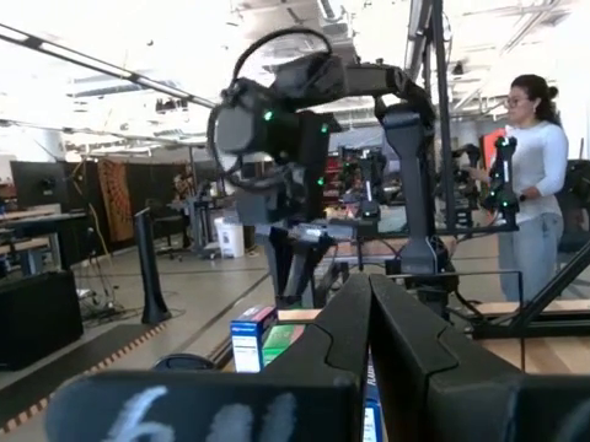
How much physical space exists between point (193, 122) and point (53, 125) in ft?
5.51

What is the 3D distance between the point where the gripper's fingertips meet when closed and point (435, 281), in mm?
602

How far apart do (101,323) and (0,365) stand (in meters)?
0.84

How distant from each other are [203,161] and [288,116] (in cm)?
559.1

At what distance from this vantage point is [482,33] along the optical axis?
14.817 ft

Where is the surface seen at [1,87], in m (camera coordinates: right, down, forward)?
(-3.440, -1.574, 5.051)

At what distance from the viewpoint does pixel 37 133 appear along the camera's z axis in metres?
5.26

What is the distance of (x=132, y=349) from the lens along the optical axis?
312.7 centimetres

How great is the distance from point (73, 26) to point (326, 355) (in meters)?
4.83

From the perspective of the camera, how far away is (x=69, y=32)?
4068 millimetres

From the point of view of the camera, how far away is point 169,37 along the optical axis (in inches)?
174.25

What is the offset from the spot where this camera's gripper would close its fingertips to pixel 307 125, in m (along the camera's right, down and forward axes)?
(-0.006, -0.126, 0.338)

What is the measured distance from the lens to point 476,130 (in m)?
4.82

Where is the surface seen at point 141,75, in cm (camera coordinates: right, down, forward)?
(-183.6, -176.4, 502.3)

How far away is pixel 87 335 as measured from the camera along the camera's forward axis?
3525 millimetres

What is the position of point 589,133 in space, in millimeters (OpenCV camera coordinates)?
(3345, -1003, 4180)

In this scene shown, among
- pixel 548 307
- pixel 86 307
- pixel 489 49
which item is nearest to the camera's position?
pixel 548 307

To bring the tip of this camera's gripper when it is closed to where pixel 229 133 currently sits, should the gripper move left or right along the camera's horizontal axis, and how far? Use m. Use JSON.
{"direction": "left", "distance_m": 0.085}

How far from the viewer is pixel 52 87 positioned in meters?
5.22

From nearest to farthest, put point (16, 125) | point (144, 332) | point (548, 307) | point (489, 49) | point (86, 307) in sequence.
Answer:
point (548, 307), point (144, 332), point (86, 307), point (489, 49), point (16, 125)

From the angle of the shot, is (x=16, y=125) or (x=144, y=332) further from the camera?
(x=16, y=125)

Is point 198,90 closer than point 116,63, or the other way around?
point 116,63

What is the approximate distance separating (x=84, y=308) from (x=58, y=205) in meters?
1.03

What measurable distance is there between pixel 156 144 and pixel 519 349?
19.017ft

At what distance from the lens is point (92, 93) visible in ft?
17.52

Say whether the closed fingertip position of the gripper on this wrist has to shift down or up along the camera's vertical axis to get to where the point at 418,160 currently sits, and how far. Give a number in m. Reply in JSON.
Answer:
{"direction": "up", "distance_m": 0.119}

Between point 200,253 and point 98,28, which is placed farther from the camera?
point 200,253
